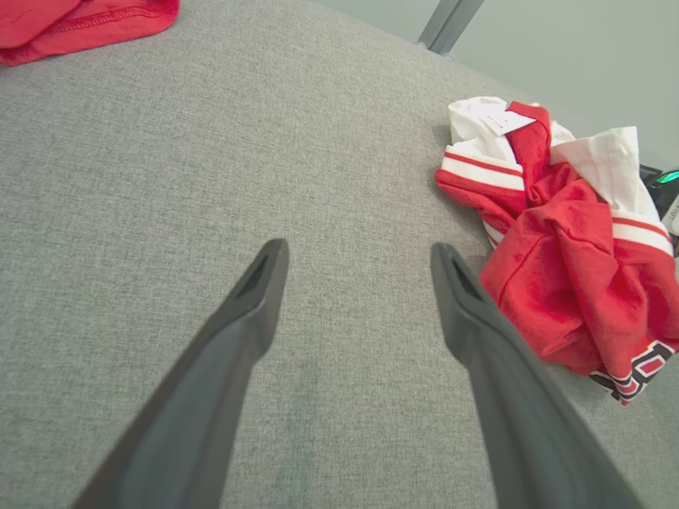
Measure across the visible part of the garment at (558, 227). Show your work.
Real size ~ 20.5 cm
Endpoints: (519, 103), (609, 390)
Size in the image = sqrt((609 - 519)**2 + (390 - 103)**2) = 301 px
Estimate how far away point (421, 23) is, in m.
0.66
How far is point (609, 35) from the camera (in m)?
0.67
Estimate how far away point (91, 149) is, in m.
0.17
